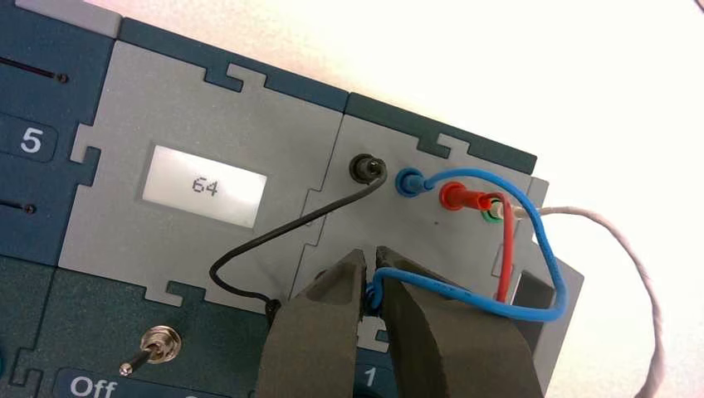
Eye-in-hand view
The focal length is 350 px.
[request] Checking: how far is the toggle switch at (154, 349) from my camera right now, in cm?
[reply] Close to 15.3 cm.
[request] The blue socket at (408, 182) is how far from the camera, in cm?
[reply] It's 16.5 cm away.
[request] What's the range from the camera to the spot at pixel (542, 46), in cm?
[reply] Estimated at 24.6 cm.
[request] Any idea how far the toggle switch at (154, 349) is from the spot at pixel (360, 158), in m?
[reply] Just about 0.124 m.
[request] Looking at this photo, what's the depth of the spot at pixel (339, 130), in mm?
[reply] About 163 mm.
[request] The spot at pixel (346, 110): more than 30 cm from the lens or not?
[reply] no
